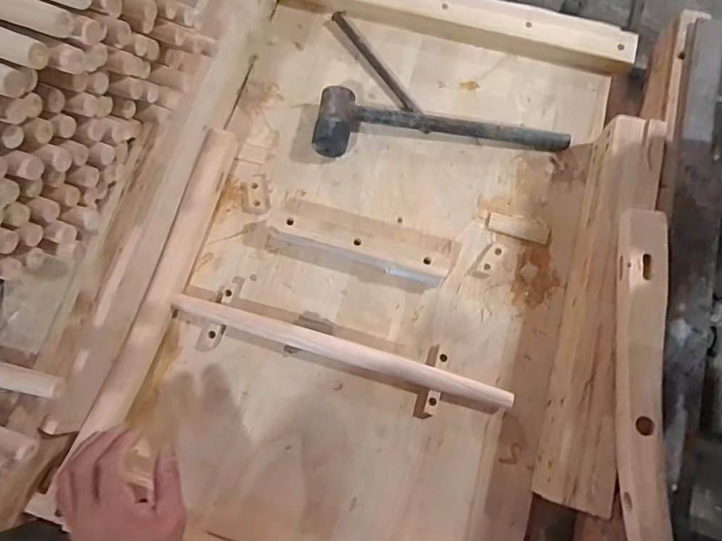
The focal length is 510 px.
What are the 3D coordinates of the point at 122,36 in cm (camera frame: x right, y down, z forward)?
(-19.6, -19.2, 40.5)

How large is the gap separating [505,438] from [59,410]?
19.00 inches

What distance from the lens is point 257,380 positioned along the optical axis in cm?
61.0

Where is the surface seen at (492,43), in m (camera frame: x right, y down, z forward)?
(0.187, -0.326, 0.715)

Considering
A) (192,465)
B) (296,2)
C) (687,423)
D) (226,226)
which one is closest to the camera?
(687,423)

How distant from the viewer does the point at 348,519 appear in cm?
57.5

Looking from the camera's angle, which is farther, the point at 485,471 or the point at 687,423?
the point at 485,471

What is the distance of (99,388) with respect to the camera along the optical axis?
554 millimetres

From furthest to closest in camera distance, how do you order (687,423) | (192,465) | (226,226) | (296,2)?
1. (296,2)
2. (226,226)
3. (192,465)
4. (687,423)

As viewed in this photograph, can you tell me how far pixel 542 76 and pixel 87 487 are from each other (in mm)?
734

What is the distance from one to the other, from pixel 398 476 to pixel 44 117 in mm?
501

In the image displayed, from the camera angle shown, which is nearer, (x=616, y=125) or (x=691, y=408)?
(x=691, y=408)

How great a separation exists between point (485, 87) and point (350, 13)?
8.71 inches

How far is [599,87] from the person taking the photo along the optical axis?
27.61 inches

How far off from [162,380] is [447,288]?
1.199ft

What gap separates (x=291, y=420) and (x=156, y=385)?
0.168 metres

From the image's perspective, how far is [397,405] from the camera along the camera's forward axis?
0.601m

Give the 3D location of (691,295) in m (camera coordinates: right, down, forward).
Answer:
(0.356, 0.027, 0.552)

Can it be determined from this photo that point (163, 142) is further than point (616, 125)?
No

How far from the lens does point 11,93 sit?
1.090 feet

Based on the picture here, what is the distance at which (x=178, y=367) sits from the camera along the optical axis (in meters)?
0.614

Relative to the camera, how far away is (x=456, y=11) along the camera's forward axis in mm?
708

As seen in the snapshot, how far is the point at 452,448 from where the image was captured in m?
0.594
